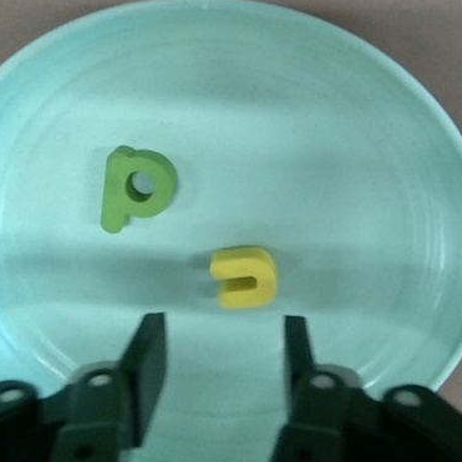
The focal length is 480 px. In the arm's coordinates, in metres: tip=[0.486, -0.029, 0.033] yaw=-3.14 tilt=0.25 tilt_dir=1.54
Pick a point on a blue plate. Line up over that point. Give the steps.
Blue plate: pixel (314, 155)
Spot straight below the gripper: (229, 307)
Error right in the image ≈ 0.031 m
Error up in the image ≈ 0.058 m
Image right, in the arm's axes = (cos(yaw), sin(yaw)) = (cos(-3.14), sin(-3.14)) = (-1.000, -0.002)
Image up, in the arm's axes = (-sin(yaw), cos(yaw)) = (0.002, -1.000)
Move = error right × image right + error up × image up = 0.031 × (-1.000, -0.002) + 0.058 × (0.002, -1.000) = (-0.031, -0.058) m
Goal = tip + move = (0.486, -0.029) + (-0.031, -0.058) = (0.455, -0.087) m
Length of the move = √((-0.031)² + (-0.058)²) = 0.066 m
Lined up before moving (within 0.02 m)? 0.066 ≥ 0.02, so no
